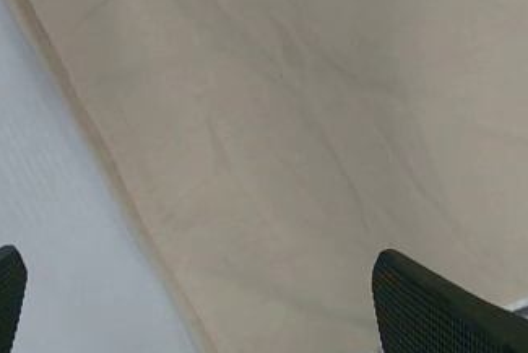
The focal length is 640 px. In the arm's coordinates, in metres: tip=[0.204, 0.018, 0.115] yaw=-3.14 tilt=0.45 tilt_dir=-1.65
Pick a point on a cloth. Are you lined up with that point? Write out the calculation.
Cloth: at (345, 21)
Spot straight below the gripper: (190, 120)
Gap right in the image ≈ 0.058 m
Gap up in the image ≈ 0.038 m
Image right, in the arm's axes = (cos(yaw), sin(yaw)) = (cos(-3.14), sin(-3.14)) = (-1.000, -0.002)
Image up, in the arm's axes = (-sin(yaw), cos(yaw)) = (0.002, -1.000)
Move = gap right × image right + gap up × image up = 0.058 × (-1.000, -0.002) + 0.038 × (0.002, -1.000) = (-0.058, -0.038) m
Goal = tip + move = (0.204, 0.018) + (-0.058, -0.038) = (0.146, -0.020) m
Length of the move = √((-0.058)² + (-0.038)²) = 0.069 m
Lined up (within 0.02 m)? 0.069 ≥ 0.02, so no
